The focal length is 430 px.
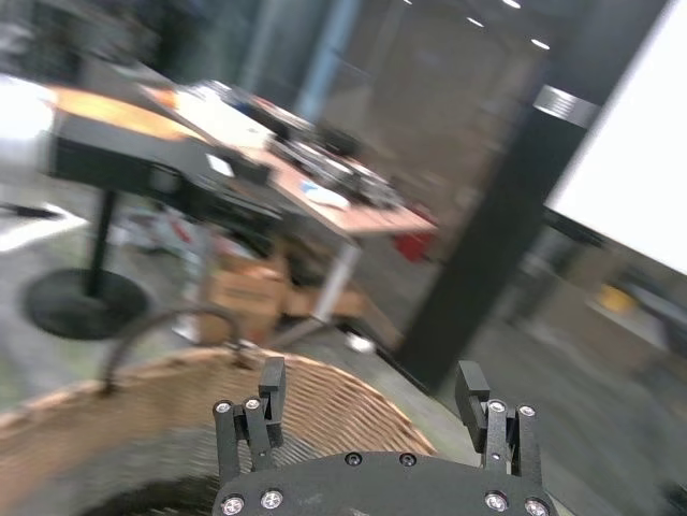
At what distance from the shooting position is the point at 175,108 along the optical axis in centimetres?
178.6

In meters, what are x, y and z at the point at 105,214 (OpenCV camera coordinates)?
(-0.823, -0.159, 1.455)

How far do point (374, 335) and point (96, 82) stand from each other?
243.4cm

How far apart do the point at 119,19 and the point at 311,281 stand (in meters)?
2.505

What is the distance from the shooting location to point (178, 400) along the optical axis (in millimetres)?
452

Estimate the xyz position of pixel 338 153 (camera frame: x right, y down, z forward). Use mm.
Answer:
(-20, -441, 1747)

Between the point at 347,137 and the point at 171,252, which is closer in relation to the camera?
the point at 347,137

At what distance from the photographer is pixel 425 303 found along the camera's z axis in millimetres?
1954

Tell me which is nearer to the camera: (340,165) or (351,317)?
(340,165)

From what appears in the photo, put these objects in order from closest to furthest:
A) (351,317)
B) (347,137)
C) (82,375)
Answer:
(82,375), (347,137), (351,317)

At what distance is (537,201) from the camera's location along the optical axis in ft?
5.332

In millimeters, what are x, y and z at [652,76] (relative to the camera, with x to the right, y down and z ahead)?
(1013, -602, 1376)

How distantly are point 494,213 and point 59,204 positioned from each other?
2146 millimetres

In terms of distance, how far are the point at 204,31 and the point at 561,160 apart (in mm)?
3103

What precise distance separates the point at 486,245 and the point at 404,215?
0.365m

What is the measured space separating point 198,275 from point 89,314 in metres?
0.504

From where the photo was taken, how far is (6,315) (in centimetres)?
145.4

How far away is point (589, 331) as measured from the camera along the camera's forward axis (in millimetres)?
2941

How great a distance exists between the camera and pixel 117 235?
2098 millimetres

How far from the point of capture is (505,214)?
5.593 feet

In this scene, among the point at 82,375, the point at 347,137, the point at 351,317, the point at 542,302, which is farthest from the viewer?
the point at 542,302

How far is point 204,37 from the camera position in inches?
136.57

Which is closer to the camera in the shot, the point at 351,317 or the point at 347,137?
the point at 347,137
